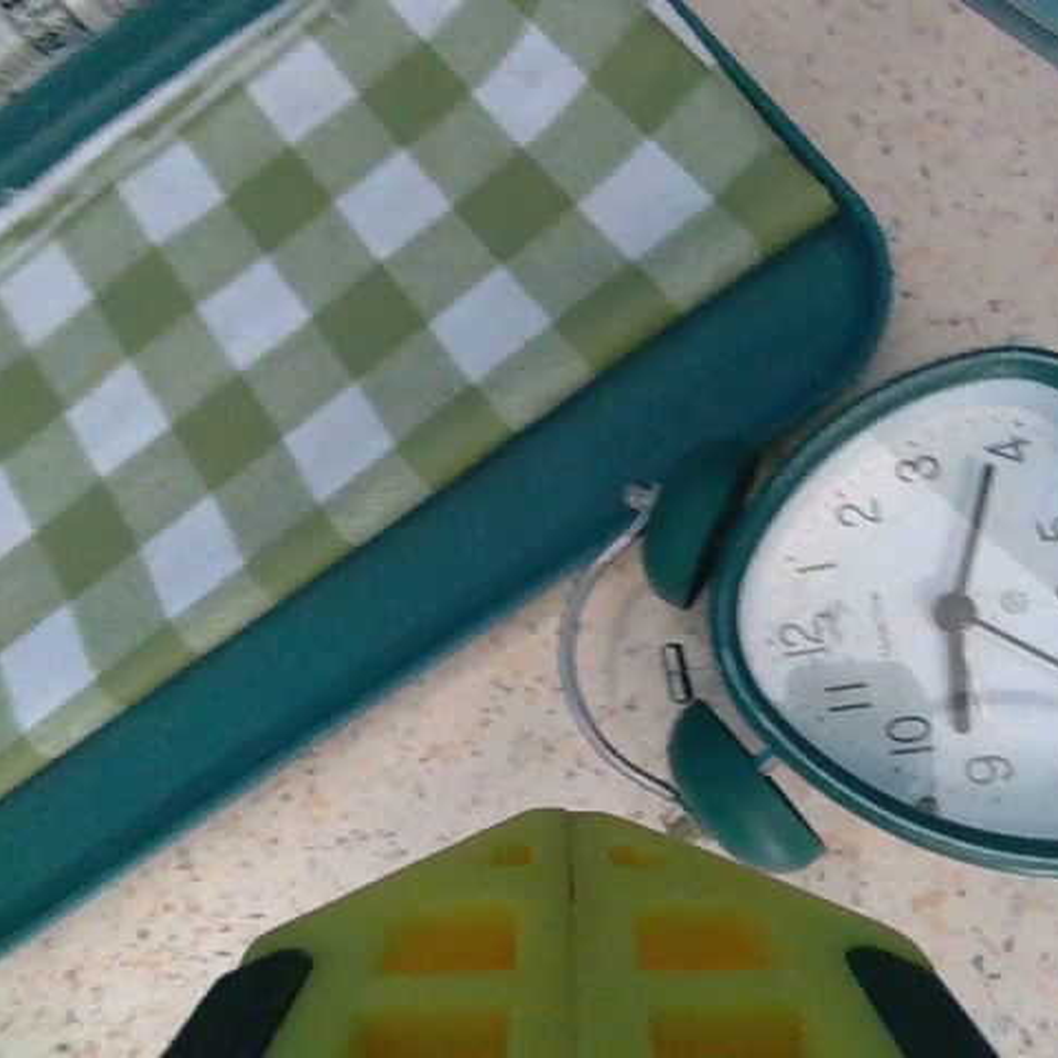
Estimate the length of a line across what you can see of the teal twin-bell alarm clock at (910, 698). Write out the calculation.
Actual span ≈ 7.4 cm
Endpoints: (816, 428), (967, 861)
Apparent span = √((967 - 816)² + (861 - 428)²) = 459 px
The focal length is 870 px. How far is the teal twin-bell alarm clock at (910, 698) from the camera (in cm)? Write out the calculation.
Distance = focal length · actual span / apparent span = 870 · 7.4 / 459 = 14.0 cm
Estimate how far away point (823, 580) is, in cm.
15.4
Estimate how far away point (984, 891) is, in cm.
17.7
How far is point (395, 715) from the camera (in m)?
0.210
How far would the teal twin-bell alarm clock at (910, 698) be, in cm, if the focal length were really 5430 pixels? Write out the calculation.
Distance = focal length · actual span / apparent span = 5430 · 7.4 / 459 = 87.5 cm
